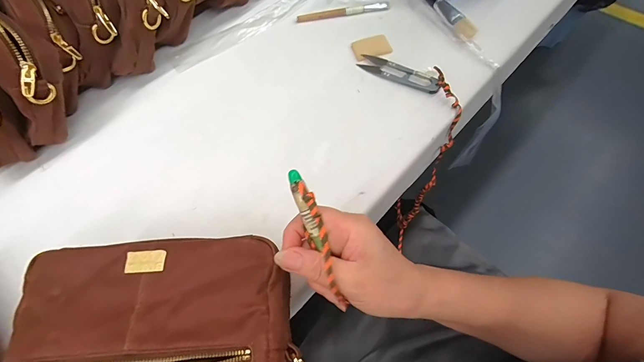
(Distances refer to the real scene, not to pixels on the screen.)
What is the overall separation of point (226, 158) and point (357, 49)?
22.0 centimetres

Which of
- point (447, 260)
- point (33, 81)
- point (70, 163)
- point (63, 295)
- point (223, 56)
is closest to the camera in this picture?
point (63, 295)

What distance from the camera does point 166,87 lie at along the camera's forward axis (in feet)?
1.36

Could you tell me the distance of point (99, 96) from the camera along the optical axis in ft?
1.34

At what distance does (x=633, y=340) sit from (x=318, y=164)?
297 mm

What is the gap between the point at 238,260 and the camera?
9.47 inches

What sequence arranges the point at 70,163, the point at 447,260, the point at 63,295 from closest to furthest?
1. the point at 63,295
2. the point at 70,163
3. the point at 447,260

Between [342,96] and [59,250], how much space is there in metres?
0.31

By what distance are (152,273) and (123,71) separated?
0.28 meters

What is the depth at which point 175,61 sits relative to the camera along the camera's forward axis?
428 millimetres

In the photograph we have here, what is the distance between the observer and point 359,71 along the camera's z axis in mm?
402

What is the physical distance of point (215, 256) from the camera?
0.24 meters

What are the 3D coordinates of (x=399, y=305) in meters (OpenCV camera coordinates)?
(0.057, 0.092, 0.237)

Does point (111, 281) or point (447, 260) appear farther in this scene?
point (447, 260)

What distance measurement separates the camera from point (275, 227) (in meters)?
0.31

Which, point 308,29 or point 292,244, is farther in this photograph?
point 308,29

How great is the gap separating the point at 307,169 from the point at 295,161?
0.058 feet

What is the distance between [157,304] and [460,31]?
444 millimetres

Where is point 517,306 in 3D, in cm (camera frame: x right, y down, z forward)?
(16.8, 10.8, 27.6)

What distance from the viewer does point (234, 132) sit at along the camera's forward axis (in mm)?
378

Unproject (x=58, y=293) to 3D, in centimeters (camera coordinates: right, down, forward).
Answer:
(-18.3, 7.8, 22.4)

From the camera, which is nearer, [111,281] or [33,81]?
[111,281]

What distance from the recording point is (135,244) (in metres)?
0.24
